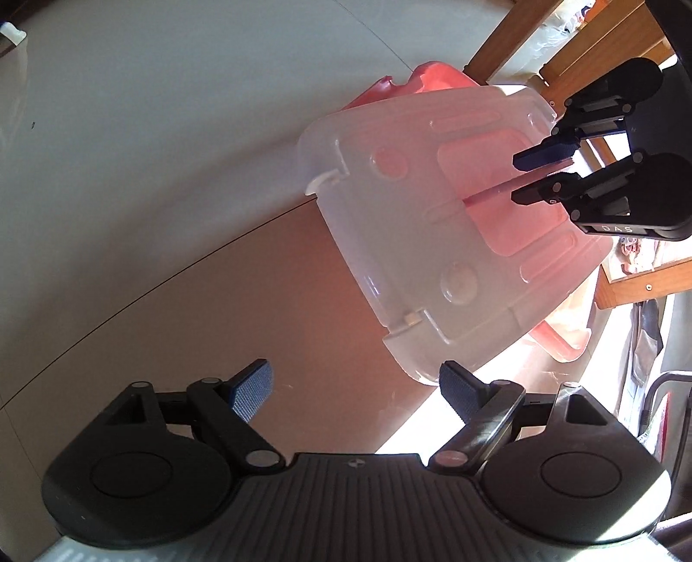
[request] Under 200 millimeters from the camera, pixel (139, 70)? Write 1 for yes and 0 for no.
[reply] 0
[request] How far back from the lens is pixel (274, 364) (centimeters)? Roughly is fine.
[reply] Pixel (274, 364) sits about 32 centimeters away.
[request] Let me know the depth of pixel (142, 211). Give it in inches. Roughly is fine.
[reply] I'd say 11 inches.
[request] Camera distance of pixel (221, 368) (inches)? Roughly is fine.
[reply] 12 inches, roughly.
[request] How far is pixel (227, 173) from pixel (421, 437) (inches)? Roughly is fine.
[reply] My estimate is 15 inches.
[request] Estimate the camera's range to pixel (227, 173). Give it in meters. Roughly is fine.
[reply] 0.32 meters from the camera.
